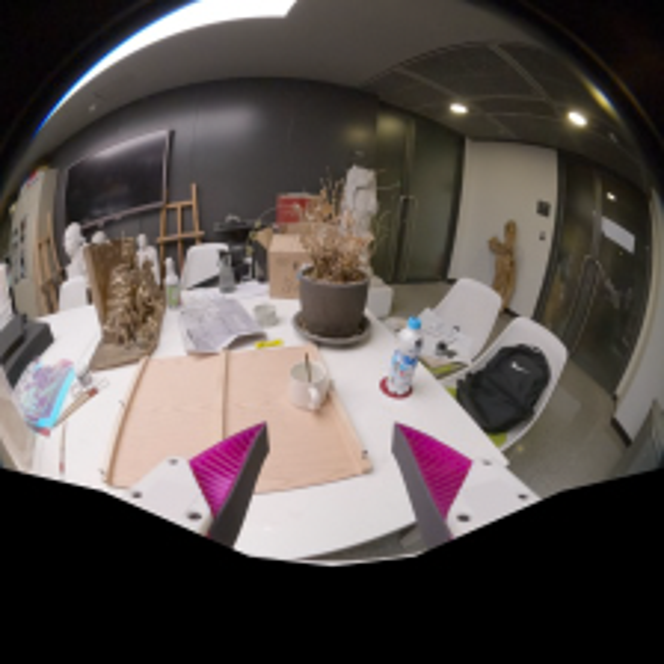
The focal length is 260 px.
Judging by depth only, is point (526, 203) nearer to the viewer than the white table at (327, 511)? Nope.
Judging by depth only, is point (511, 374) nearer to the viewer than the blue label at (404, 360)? Nope.
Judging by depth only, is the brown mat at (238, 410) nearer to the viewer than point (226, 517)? Nope.
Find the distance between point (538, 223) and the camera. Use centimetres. 242.5 centimetres.
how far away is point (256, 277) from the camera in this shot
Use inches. 76.9 inches.
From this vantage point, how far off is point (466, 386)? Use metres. 1.023 metres.
